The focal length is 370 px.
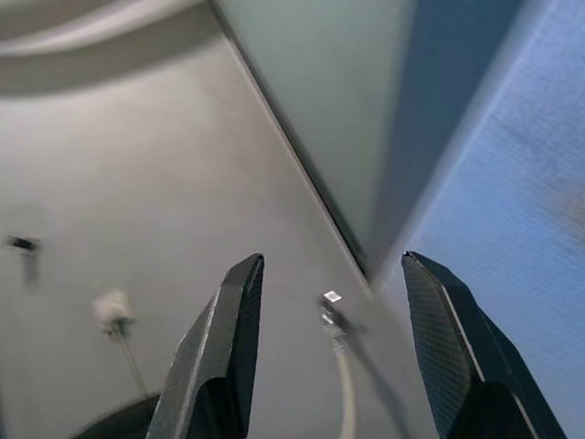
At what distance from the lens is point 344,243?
979mm

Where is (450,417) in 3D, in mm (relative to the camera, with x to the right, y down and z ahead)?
(32, 41, 75)

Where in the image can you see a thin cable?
[342, 376]

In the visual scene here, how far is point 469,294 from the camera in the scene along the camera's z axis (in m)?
0.083

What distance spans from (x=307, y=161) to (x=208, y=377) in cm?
94.6

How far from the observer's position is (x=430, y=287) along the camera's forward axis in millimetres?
90

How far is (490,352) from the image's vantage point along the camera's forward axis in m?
0.070

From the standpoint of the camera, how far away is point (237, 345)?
0.239 feet

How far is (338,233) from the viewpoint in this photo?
3.241ft

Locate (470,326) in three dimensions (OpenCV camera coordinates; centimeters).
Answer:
(3.7, 2.3, 7.5)

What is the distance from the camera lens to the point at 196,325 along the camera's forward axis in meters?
0.083

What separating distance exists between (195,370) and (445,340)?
51 millimetres

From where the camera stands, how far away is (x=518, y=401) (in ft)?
0.210
